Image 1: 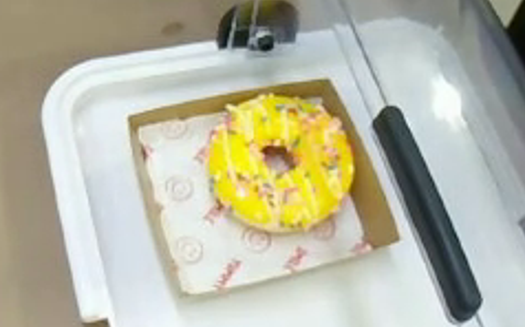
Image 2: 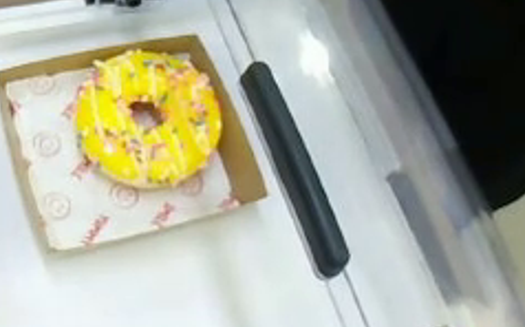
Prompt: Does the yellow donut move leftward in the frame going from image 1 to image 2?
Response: Yes.

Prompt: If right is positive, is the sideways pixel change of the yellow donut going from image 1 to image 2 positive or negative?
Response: Negative.

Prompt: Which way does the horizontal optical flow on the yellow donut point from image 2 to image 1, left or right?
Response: Right.

